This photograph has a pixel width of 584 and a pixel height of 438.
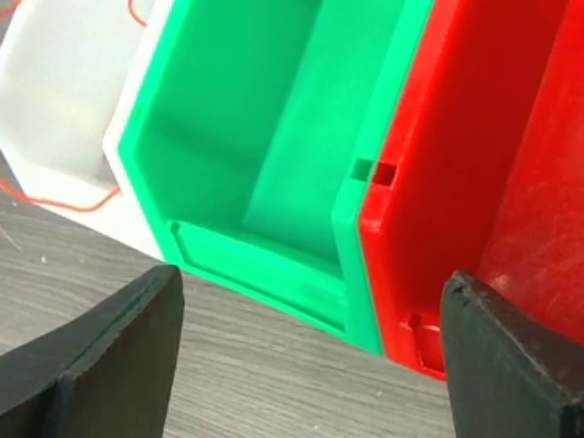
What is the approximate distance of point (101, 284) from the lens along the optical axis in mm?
392

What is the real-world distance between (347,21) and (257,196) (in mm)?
95

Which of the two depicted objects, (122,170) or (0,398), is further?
(122,170)

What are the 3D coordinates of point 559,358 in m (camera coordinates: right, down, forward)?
(0.036, 0.019, 0.092)

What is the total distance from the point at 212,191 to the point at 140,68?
6.4cm

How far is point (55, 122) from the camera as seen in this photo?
1.264ft

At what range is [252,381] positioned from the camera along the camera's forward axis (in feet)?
1.042

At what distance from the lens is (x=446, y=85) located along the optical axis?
0.212 m

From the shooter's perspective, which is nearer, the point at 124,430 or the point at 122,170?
the point at 124,430

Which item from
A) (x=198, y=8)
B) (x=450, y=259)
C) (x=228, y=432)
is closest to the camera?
(x=450, y=259)

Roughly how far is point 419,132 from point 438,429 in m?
0.120

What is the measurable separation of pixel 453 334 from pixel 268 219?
0.201m

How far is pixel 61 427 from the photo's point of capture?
3.28 inches

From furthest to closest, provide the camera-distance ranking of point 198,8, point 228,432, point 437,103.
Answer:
point 228,432
point 198,8
point 437,103

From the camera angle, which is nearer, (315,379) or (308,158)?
(315,379)

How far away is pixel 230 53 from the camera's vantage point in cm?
30.5

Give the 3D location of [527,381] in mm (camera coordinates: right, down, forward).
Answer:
(30, 21, 88)

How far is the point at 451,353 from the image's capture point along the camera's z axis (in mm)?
138

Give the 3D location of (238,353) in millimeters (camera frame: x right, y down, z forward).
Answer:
(-24, 62, 326)

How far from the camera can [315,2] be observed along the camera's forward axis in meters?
0.337

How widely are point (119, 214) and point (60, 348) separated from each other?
241 millimetres

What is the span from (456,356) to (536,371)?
4.5 cm

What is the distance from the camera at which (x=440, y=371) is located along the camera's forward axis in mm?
234
